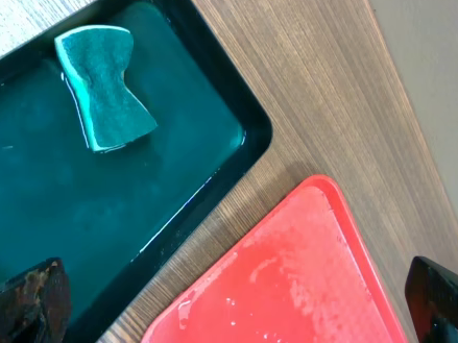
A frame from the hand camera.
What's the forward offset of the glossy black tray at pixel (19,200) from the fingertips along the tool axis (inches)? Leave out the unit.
5.4
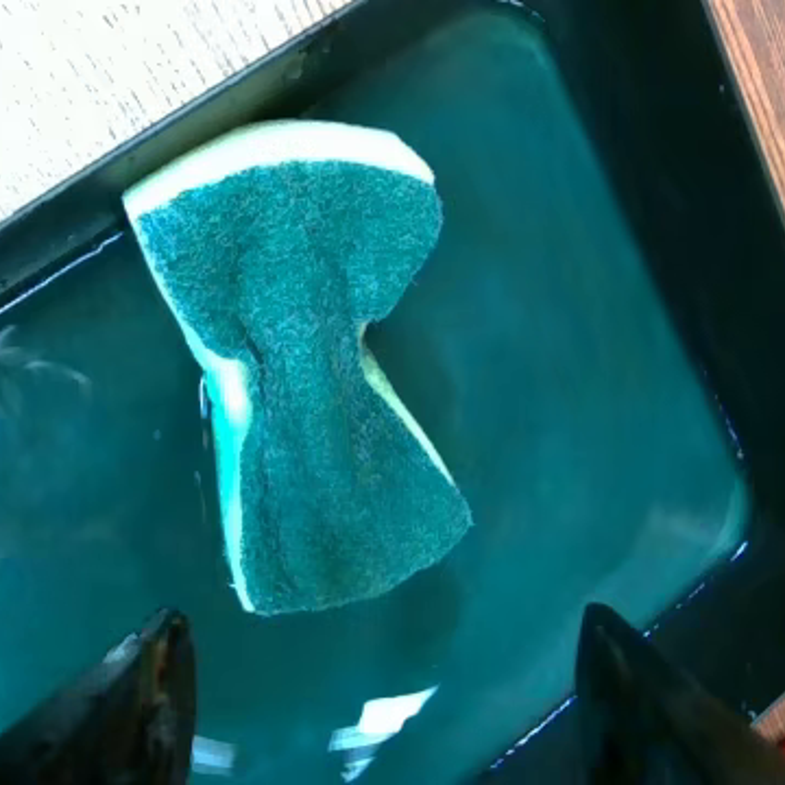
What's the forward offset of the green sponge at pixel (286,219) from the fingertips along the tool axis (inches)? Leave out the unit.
1.8
